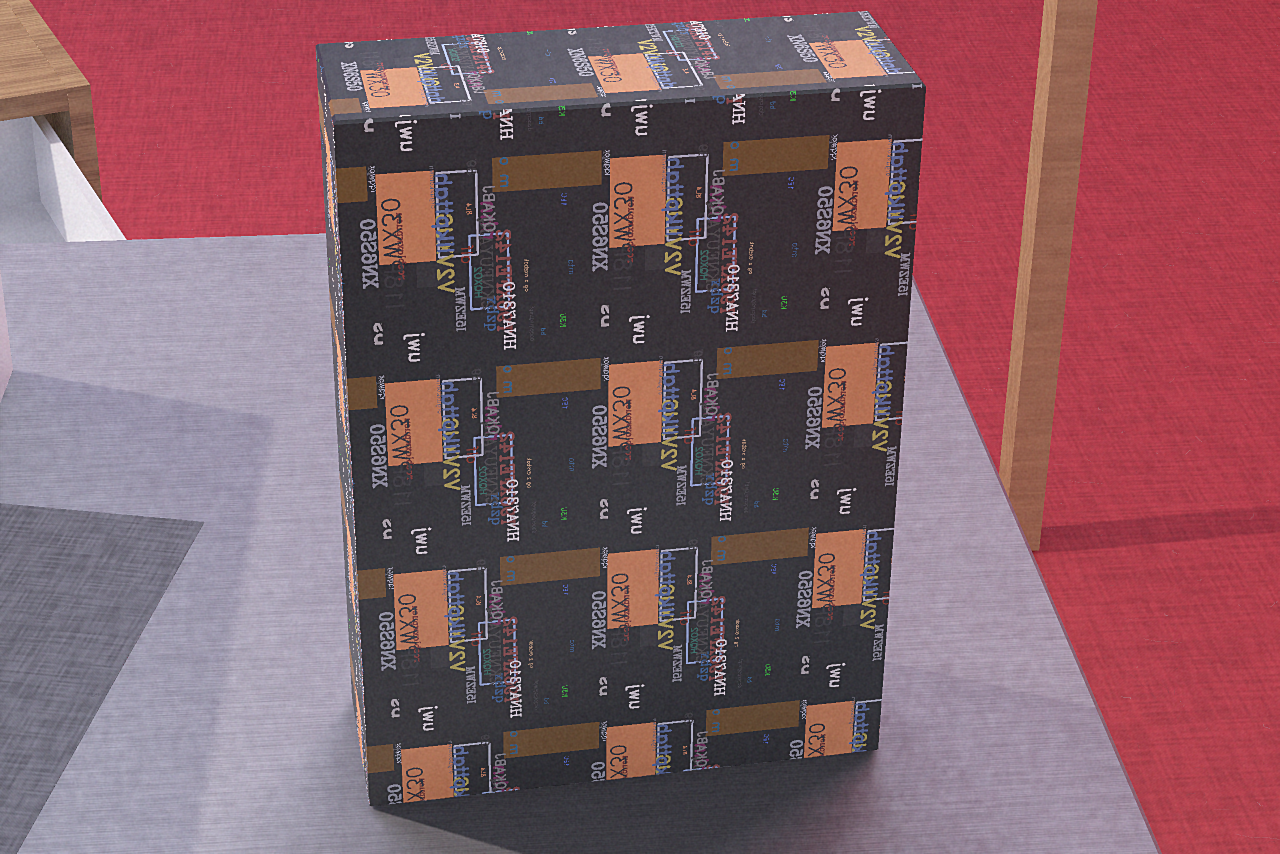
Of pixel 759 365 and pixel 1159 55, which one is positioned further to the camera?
pixel 1159 55

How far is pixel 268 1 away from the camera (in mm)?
3465

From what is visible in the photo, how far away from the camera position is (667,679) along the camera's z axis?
0.737m

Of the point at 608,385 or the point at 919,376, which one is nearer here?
the point at 608,385

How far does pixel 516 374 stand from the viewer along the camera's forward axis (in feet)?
2.221

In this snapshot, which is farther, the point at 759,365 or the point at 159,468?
the point at 159,468

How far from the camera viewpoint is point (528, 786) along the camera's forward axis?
74.7 cm

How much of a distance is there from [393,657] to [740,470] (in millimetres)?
112

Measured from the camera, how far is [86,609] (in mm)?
827

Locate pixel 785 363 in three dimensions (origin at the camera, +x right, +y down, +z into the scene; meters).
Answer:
(0.040, -0.017, 0.692)

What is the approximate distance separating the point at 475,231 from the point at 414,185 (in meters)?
0.021

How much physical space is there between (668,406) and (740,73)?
0.094 metres

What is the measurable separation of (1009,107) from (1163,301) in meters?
0.542

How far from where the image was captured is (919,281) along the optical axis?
2.741 metres

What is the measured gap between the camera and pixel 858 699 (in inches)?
29.70

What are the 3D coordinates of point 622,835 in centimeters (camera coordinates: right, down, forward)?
(-0.5, 11.8, 73.0)

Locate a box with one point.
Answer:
[617,393]

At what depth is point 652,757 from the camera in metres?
0.750
